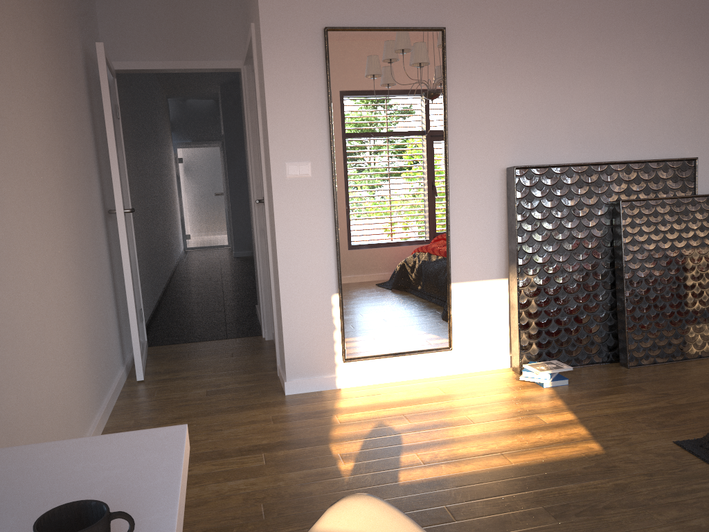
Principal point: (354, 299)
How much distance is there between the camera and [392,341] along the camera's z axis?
3.66m

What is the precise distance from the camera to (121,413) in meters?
3.42

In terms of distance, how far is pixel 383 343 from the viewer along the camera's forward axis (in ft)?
12.0

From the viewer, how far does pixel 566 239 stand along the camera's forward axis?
12.1 ft

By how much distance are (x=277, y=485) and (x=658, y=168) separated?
9.78 feet

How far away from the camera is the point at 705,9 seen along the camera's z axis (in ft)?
12.3

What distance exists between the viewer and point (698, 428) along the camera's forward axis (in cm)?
284

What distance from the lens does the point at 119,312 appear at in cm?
411

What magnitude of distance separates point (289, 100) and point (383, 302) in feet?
4.08

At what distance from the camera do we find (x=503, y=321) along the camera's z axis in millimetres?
3816

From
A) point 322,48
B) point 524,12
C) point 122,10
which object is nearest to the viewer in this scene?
point 322,48

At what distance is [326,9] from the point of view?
3265 mm

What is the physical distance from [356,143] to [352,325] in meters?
1.04

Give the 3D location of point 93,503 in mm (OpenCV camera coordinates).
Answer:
(-318, 248, 746)

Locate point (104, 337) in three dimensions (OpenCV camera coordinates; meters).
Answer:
(-1.44, 0.21, 3.52)

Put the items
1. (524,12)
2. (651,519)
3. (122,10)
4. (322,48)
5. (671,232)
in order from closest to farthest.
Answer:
1. (651,519)
2. (322,48)
3. (524,12)
4. (671,232)
5. (122,10)

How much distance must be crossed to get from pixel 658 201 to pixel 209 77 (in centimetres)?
775

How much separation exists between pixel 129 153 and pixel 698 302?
457cm

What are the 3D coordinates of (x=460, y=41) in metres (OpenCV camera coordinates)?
(0.60, -1.45, 3.45)

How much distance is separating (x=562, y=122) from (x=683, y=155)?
34.6 inches

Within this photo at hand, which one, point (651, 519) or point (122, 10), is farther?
point (122, 10)

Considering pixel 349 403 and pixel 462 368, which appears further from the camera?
pixel 462 368

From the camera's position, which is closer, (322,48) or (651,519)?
(651,519)
